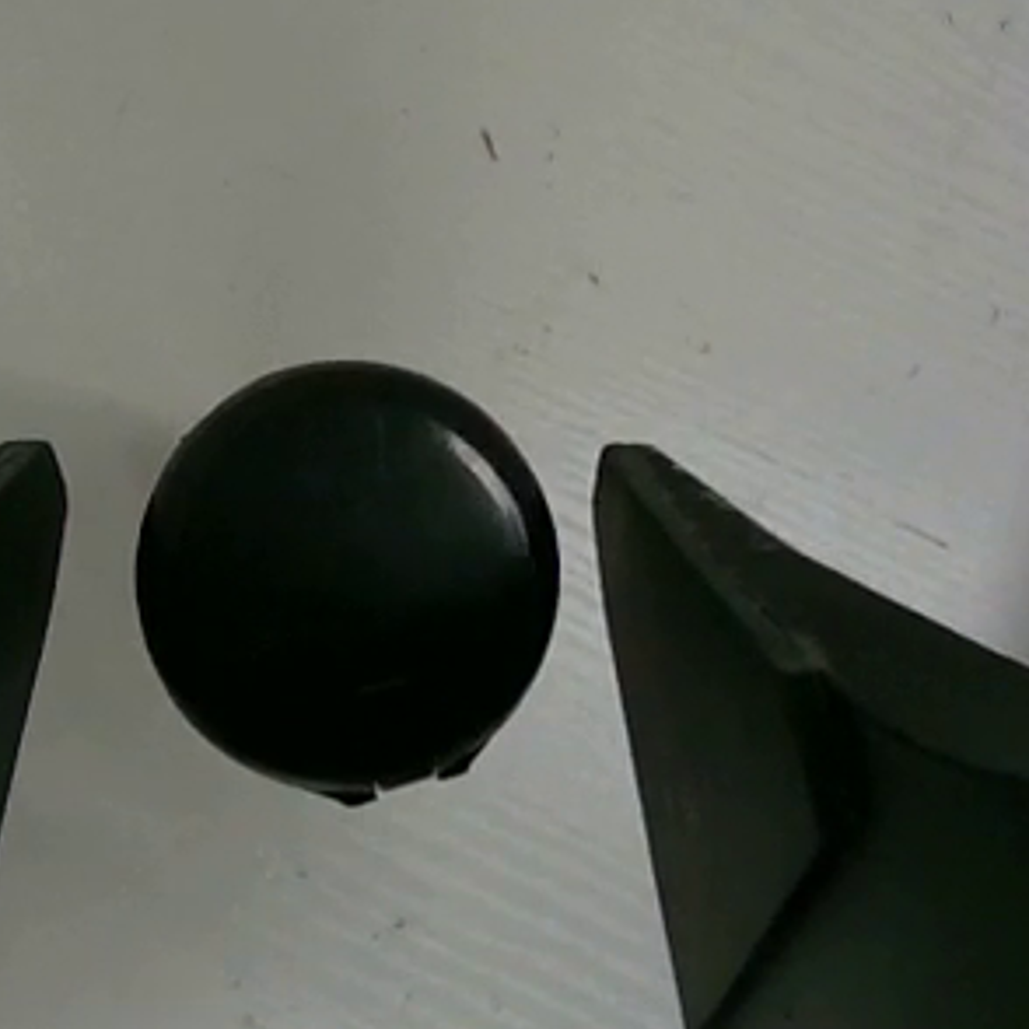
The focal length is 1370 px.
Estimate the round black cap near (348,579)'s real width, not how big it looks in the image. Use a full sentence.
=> The real width of the round black cap near (348,579) is roughly 4.0 centimeters.
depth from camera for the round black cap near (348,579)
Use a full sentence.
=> The estimated depth of the round black cap near (348,579) from the camera is 12.8 centimeters.
